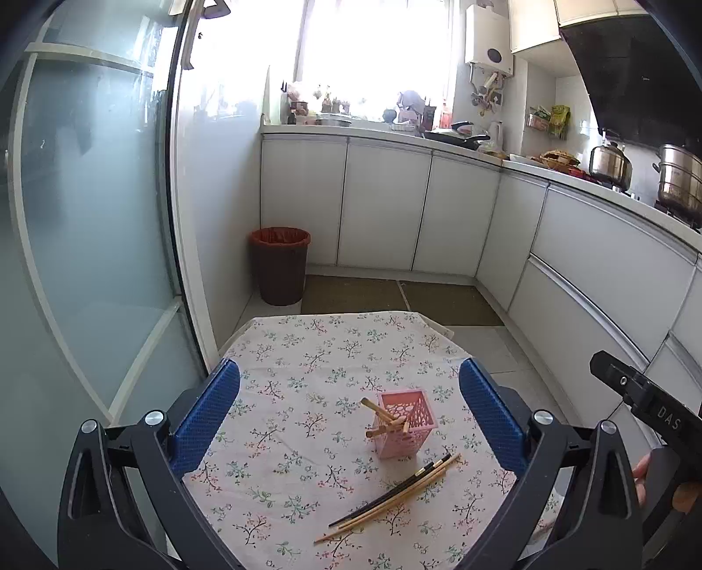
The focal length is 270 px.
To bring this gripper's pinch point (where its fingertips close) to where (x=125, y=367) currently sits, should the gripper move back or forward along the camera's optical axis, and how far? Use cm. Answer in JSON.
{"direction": "forward", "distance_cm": 10.8}

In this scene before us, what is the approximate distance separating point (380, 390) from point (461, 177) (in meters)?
1.125

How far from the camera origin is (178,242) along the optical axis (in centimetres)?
36.8

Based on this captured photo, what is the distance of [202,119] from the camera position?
523mm

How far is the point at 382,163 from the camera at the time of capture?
1162mm

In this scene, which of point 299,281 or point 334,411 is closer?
point 334,411

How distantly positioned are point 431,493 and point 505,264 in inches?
45.57

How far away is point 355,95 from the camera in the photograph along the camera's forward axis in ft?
4.879

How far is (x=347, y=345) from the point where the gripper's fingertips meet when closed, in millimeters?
503

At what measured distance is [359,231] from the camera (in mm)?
1329

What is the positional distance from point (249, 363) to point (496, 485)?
1.788 ft

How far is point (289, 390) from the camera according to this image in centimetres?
49.3

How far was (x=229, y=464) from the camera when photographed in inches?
13.06

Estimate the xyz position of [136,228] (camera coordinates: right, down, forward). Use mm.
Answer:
(-284, -77, 268)

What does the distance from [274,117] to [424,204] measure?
0.872 meters

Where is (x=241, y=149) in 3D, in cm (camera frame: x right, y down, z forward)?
(-41.5, -51.9, 87.2)

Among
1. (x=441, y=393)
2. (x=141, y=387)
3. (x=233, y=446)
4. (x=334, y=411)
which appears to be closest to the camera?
(x=141, y=387)

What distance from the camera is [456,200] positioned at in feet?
4.119

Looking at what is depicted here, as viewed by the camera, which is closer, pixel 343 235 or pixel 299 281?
pixel 299 281

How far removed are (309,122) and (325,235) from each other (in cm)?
76.2

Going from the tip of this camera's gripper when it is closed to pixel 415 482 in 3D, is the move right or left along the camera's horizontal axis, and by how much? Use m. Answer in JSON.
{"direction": "right", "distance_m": 0.101}

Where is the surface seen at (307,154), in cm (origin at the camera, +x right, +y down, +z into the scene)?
(-20.1, -60.5, 112.6)

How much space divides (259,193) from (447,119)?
1.340 m

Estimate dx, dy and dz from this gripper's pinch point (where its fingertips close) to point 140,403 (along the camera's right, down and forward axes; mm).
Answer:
(-280, 120, 122)

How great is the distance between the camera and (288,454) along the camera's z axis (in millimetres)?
370

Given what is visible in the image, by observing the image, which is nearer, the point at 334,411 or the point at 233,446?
the point at 233,446

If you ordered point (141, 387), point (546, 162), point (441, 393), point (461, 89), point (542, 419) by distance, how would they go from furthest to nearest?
point (461, 89) → point (546, 162) → point (441, 393) → point (141, 387) → point (542, 419)
